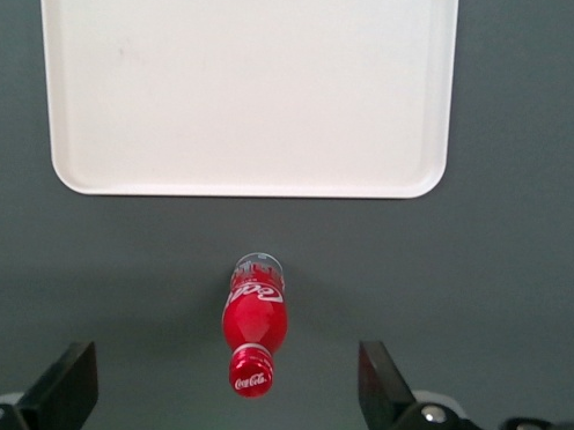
Prompt: The bottle, relative to the gripper: left side or right side?
Response: Right!

Prompt: side-to-side offset of the tray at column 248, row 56 from fingertips
Give it in cm.
Response: 0.6 centimeters to the right.

Prompt: Up or down relative to the camera picture to get the arm pointing at the tray?
Response: I'd say up.

Prompt: By how much should the gripper move forward to bring its tips level with the tray (cm)?
Response: 28.1 centimeters along the approach axis.

